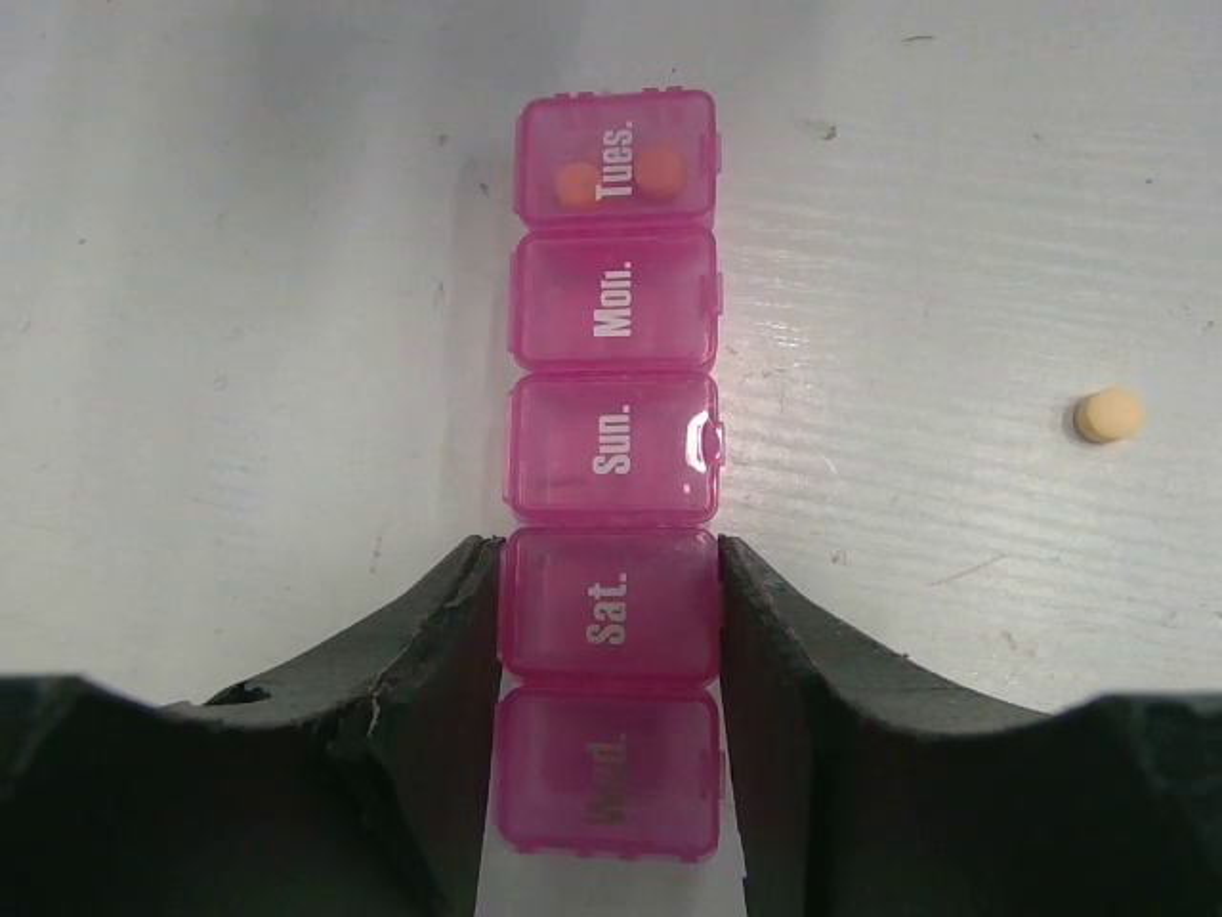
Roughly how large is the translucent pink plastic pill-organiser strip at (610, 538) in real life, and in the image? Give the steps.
Real span ≈ 14.0 cm
Opposite edges: (610, 96), (610, 853)
Span in the image = 853 − 96 = 757 px
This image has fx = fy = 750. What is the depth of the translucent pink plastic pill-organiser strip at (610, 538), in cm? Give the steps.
Depth = focal length × real span / span in the image = 750 × 14.0 / 757 = 13.9 cm
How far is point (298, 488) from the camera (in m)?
0.17
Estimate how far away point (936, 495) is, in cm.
15.0
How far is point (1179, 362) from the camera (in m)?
0.15
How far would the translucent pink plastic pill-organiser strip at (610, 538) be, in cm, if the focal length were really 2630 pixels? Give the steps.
Depth = focal length × real span / span in the image = 2630 × 14.0 / 757 = 48.6 cm
